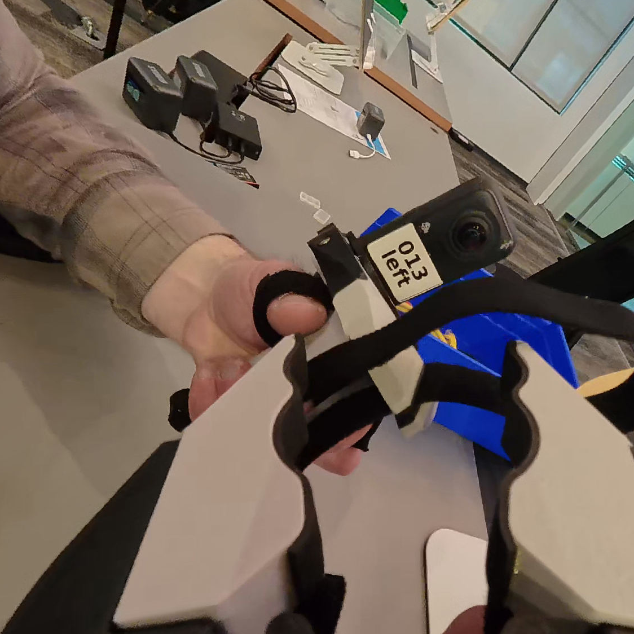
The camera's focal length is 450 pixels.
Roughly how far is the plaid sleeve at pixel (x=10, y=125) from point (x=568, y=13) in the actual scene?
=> Looks like 532.9 centimeters.
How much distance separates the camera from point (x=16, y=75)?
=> It's 34.5 centimeters away.
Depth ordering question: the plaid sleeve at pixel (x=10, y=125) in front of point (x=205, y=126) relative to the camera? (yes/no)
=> Yes.
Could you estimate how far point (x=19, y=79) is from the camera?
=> I'd say 34.7 centimeters.
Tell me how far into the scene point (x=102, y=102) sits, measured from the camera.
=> 72.9 centimeters, roughly.
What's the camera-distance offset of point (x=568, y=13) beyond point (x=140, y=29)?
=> Something like 158.4 centimeters.
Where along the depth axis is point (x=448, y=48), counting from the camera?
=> It's 447.2 centimeters away.
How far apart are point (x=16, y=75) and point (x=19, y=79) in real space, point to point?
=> ~0.3 centimeters
